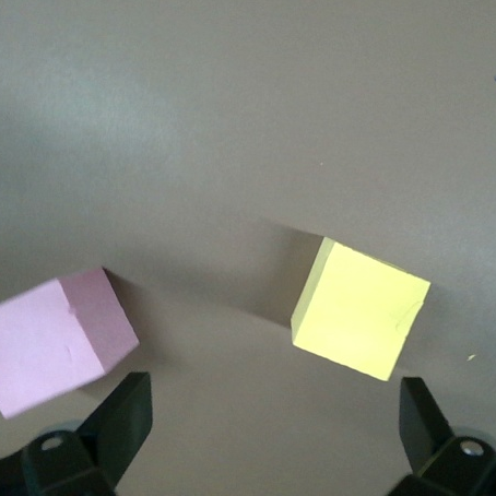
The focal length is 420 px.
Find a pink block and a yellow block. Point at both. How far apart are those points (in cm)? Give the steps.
Pink block: at (43, 339), depth: about 23.4 cm
Yellow block: at (361, 309), depth: about 23.9 cm
Difference in the image plane: about 17.8 cm
Depth difference = 23.9 - 23.4 = 0.5 cm
Straight-line distance = sqrt(difference in the image plane^2 + depth difference^2) = sqrt(17.8^2 + 0.5^2) = 17.8 cm
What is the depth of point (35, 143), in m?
0.283
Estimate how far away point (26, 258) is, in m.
0.288
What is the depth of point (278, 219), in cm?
29.3
